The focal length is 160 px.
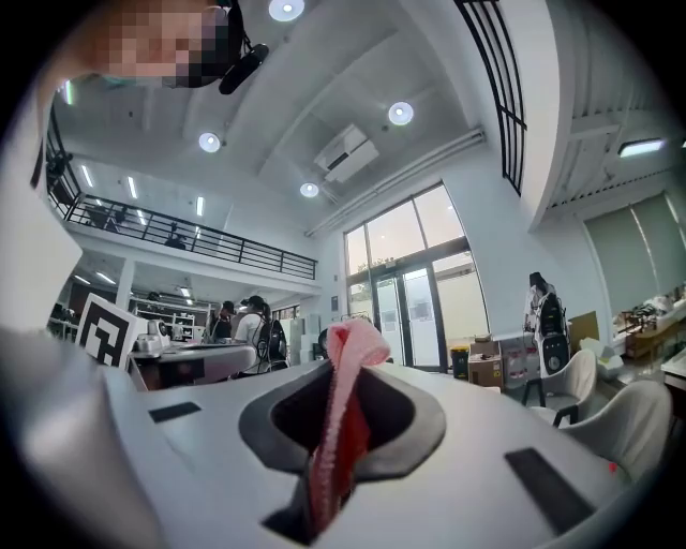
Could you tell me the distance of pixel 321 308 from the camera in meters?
5.310

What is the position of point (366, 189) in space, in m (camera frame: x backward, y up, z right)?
(-4.679, 2.837, 0.623)

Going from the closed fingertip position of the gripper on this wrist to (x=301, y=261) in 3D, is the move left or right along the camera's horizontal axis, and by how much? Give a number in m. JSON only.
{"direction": "left", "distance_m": 1.562}

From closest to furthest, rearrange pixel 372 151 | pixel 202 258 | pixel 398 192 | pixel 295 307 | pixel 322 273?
pixel 202 258
pixel 372 151
pixel 398 192
pixel 322 273
pixel 295 307

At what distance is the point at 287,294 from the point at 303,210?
341.4cm

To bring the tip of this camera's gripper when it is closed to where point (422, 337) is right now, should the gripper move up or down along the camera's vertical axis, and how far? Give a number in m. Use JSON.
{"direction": "down", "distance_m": 1.234}

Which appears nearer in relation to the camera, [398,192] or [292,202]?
[398,192]

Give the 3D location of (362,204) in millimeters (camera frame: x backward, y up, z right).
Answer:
(-4652, 2293, 506)

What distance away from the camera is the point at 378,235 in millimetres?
4695

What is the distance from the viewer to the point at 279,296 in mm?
6569

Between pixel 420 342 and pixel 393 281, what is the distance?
5.323 feet

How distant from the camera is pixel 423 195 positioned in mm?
3868

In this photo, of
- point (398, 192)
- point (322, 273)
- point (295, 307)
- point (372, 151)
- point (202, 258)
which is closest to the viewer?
point (202, 258)

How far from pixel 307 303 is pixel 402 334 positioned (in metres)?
3.612

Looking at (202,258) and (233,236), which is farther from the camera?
(233,236)

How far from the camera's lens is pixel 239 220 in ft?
14.722

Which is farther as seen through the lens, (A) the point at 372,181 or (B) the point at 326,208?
(B) the point at 326,208

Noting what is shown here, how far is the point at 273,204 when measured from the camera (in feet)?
17.821

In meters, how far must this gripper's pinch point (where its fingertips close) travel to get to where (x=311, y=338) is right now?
5.139

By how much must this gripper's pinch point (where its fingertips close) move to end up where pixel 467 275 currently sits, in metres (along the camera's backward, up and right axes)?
(-2.793, 0.148, 2.528)

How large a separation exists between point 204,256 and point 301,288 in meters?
2.886

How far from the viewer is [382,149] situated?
3905 mm

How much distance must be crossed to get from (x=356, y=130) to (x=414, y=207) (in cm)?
243.5

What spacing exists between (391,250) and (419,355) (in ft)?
8.945

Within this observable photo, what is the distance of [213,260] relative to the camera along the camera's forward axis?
3.127 m

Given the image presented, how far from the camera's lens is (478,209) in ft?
8.712

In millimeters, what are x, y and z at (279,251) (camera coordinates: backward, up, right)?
(-4947, 904, -2153)
